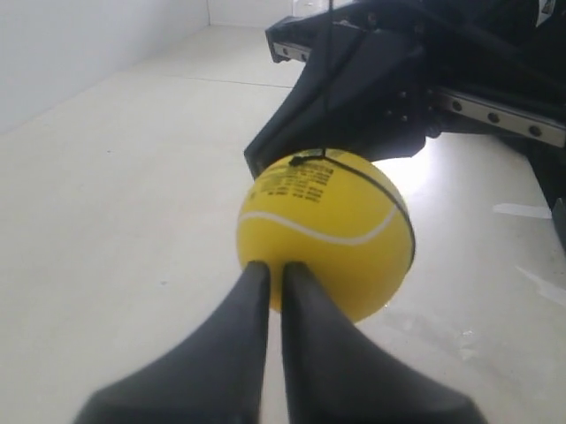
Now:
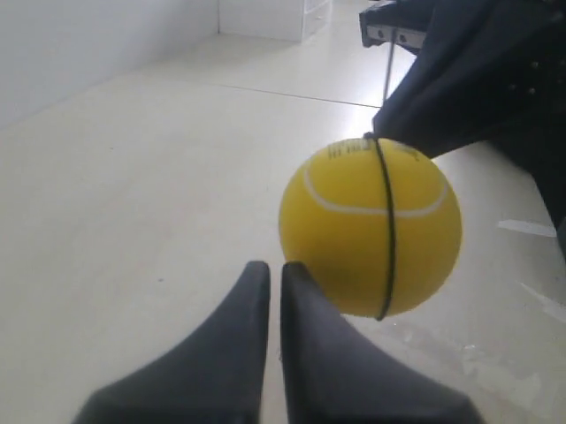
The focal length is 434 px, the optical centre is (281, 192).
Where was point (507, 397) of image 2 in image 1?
[505, 380]
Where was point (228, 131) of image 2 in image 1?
[223, 126]
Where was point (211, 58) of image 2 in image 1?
[203, 52]
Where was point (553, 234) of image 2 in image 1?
[548, 216]
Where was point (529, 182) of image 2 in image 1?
[524, 165]
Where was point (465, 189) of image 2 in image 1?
[460, 174]
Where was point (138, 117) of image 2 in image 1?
[132, 116]
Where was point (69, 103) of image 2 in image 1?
[63, 106]
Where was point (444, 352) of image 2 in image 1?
[443, 339]
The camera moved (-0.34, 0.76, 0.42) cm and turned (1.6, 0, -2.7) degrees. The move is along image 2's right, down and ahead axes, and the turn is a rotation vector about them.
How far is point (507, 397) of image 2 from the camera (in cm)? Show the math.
Same point in image 1: (505, 380)
Lens distortion: small
With the camera's turn undone = (505, 380) rotated by (-1.6, 0, 2.7) degrees = (498, 405)
Disparity in x = 498 - 507 = -9 px, too small to triangulate
Estimated depth ≈ 28.7 cm
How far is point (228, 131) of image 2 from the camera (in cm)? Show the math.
Same point in image 1: (223, 126)
Lens distortion: small
With the camera's turn undone = (223, 126) rotated by (-1.6, 0, 2.7) degrees = (226, 136)
Disparity in y = 136 - 131 = 5 px, too small to triangulate
Estimated depth ≈ 62.5 cm
